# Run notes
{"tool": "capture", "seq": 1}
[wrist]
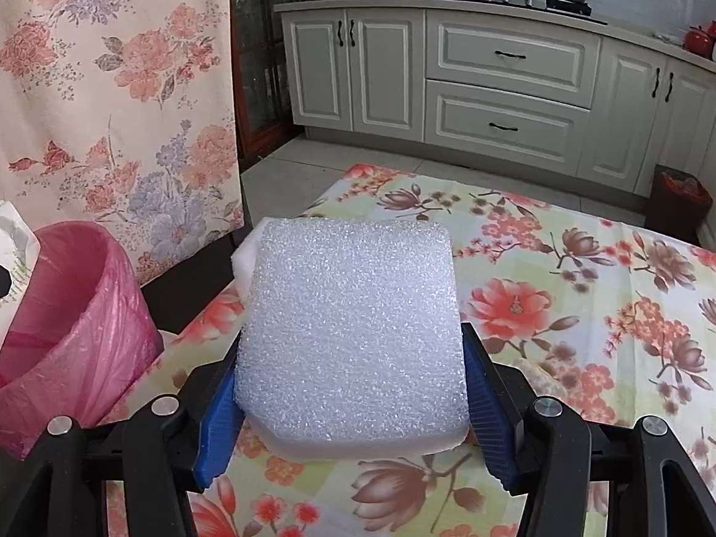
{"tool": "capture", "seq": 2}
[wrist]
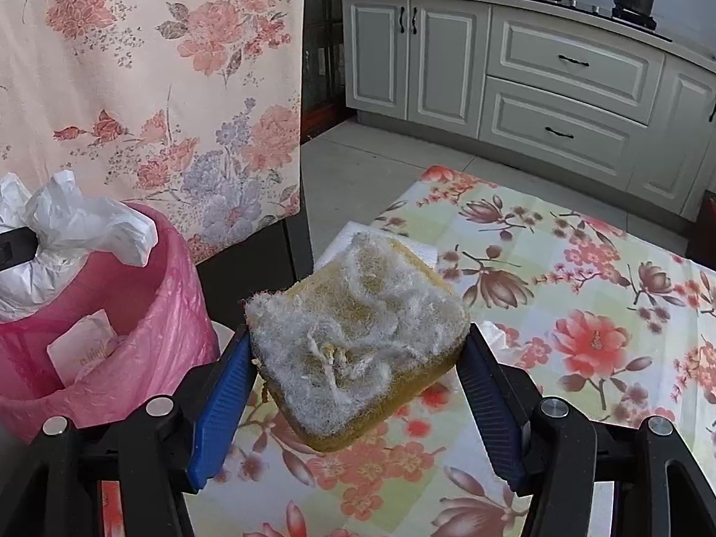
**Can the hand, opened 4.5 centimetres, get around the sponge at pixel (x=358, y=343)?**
No.

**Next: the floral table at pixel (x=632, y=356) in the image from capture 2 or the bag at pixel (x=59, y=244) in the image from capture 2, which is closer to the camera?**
bag

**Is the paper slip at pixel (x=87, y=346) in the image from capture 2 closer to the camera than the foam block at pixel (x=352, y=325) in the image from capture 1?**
No.

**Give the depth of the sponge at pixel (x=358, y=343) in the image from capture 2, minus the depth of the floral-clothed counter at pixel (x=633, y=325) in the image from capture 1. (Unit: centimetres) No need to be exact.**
-18

